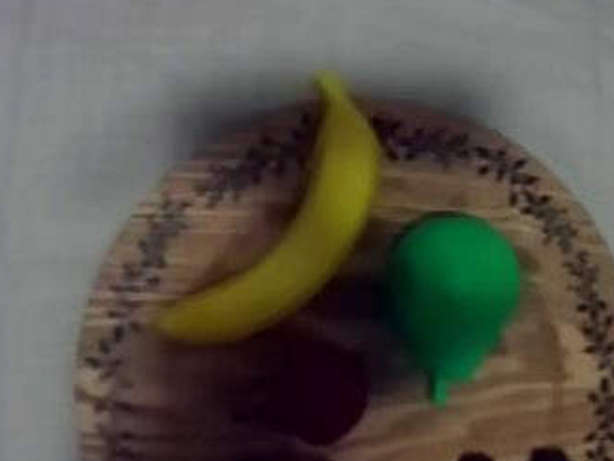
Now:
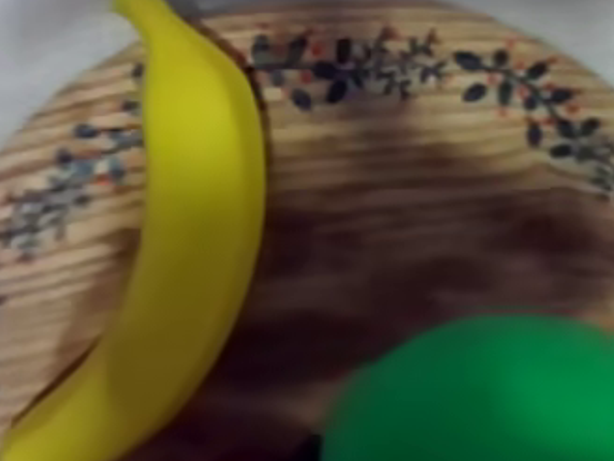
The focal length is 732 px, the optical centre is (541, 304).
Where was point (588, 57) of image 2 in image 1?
[548, 161]
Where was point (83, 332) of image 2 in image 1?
[230, 261]
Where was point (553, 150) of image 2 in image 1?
[522, 209]
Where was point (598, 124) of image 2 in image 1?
[548, 199]
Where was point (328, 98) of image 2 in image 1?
[406, 157]
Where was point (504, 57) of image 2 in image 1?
[502, 153]
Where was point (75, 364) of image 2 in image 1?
[220, 279]
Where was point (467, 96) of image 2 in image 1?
[479, 171]
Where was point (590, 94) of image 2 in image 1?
[546, 181]
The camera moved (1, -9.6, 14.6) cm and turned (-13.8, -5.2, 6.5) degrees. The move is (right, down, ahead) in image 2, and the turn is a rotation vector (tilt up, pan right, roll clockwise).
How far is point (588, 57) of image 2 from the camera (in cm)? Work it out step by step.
Match in image 1: (548, 161)
Lens distortion: too large to triangulate
Depth by eye ≈ 22.1 cm
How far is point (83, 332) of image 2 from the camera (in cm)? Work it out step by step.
Match in image 1: (230, 261)
Lens distortion: too large to triangulate
Depth by eye ≈ 18.5 cm
